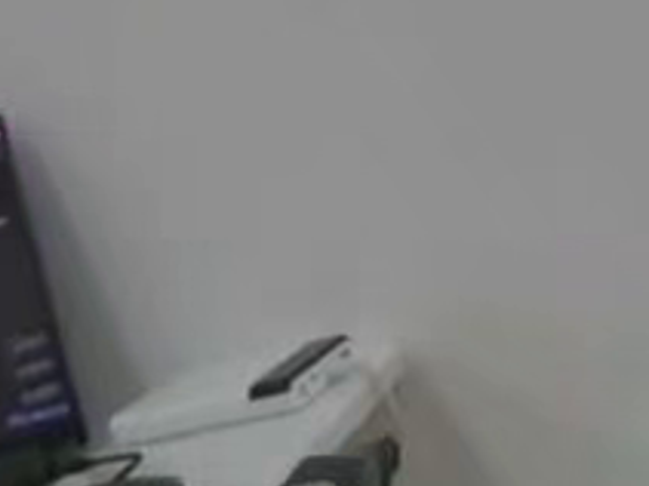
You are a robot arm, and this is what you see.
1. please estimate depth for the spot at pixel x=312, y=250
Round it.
roughly 0.75 metres
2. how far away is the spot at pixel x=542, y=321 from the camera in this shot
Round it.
roughly 0.69 metres
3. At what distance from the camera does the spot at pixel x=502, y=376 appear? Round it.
roughly 0.71 metres
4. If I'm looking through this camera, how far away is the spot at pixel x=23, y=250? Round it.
roughly 0.82 metres
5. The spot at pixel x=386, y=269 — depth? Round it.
roughly 0.73 metres
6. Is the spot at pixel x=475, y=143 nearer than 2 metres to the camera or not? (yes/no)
yes
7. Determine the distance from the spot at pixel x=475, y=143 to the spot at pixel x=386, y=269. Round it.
roughly 0.11 metres
